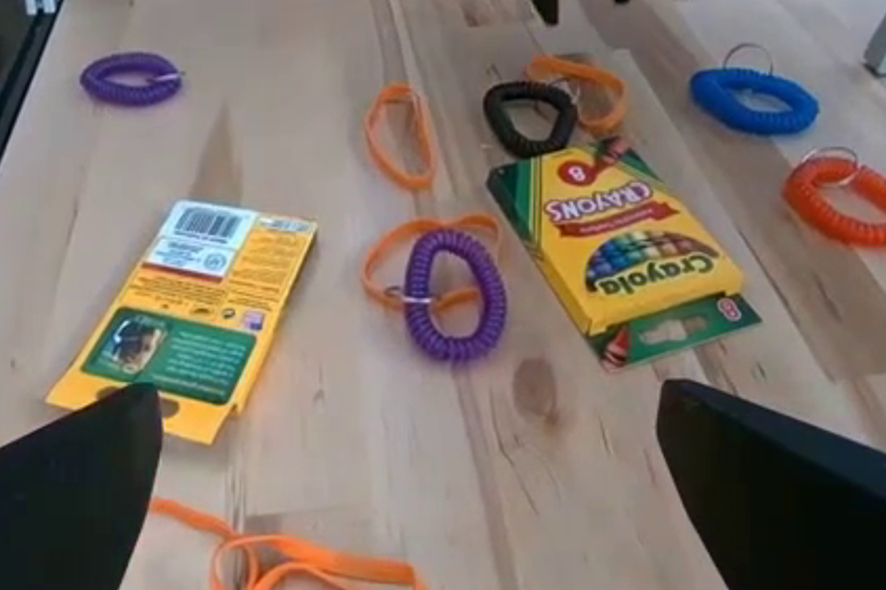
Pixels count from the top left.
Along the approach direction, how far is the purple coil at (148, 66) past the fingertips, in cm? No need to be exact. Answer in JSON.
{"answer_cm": 33}

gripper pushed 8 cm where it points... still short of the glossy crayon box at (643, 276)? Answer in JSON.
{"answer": true}

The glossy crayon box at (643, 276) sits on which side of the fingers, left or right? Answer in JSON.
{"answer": "right"}

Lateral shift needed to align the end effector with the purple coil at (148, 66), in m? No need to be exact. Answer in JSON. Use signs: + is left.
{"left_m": 0.14}

